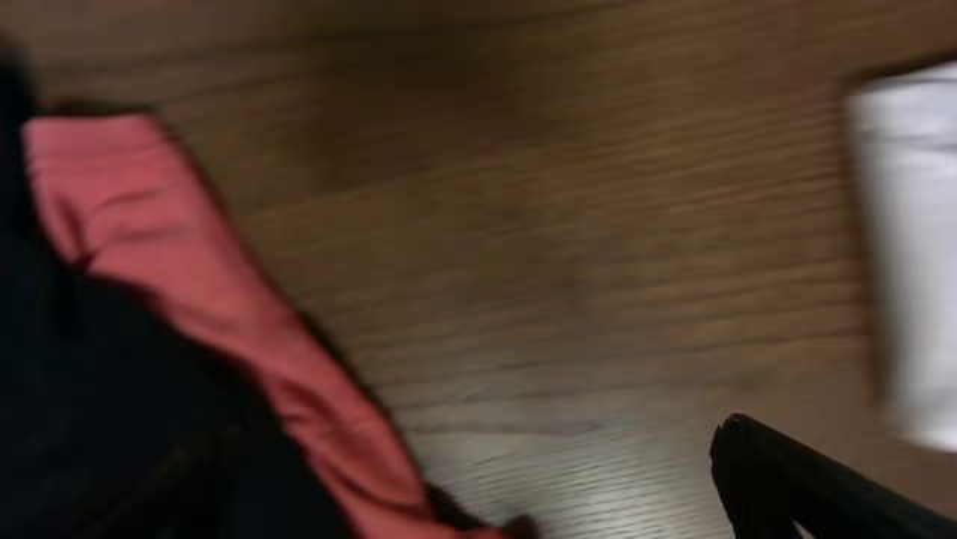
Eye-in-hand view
Please estimate the fingertips' distance from the black garment at x=94, y=379. I need it in inches. Answer in JSON.
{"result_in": 8.6}

